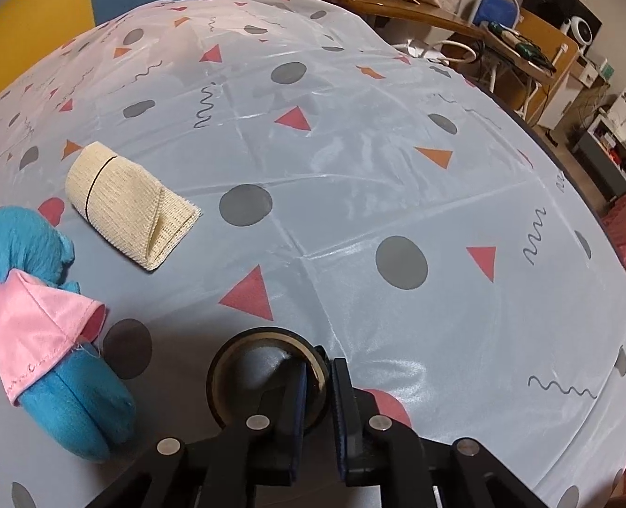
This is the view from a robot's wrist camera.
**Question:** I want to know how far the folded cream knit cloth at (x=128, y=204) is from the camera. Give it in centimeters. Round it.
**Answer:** Estimated at 12 centimeters.

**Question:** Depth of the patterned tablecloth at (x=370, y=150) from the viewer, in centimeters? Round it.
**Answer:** About 19 centimeters.

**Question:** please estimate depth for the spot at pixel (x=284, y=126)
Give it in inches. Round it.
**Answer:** Looks like 8 inches.

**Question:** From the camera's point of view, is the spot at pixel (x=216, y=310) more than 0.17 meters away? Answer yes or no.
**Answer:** no

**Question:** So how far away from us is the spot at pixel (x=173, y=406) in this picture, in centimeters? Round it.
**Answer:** I'd estimate 10 centimeters.

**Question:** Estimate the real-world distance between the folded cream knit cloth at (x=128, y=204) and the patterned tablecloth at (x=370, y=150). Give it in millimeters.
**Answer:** About 155 millimeters apart.

